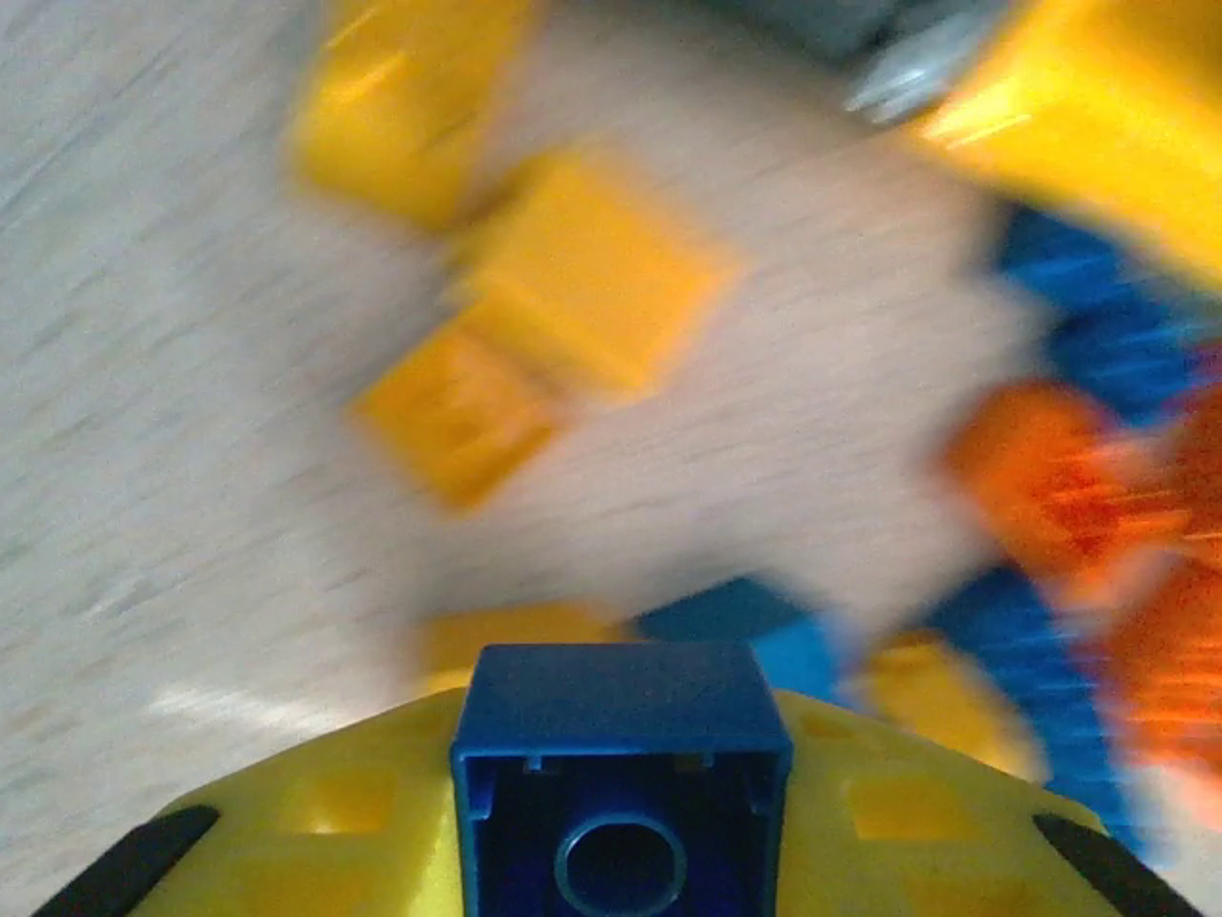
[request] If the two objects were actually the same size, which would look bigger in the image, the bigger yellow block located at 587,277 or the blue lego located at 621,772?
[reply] the blue lego
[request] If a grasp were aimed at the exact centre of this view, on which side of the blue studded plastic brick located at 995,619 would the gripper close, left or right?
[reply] left
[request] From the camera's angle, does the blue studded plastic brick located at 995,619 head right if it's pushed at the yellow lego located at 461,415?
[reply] no
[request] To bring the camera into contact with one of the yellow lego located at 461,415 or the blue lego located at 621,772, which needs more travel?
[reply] the yellow lego
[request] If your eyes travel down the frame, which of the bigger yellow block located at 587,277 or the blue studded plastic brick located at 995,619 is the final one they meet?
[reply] the blue studded plastic brick
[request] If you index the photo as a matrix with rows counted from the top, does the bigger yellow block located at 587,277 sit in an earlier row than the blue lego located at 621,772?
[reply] yes
